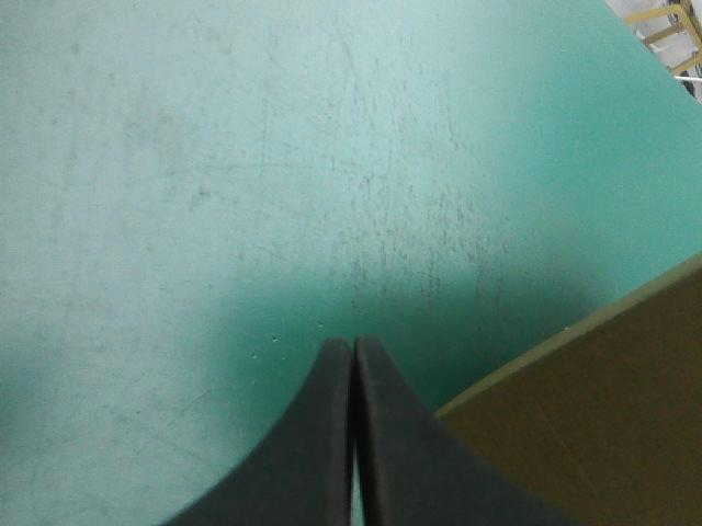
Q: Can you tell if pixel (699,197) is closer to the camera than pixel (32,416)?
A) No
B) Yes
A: A)
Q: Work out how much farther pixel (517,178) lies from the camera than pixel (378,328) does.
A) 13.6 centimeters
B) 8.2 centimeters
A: A)
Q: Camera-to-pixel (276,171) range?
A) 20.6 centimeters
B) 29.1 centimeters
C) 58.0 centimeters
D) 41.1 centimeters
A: B)
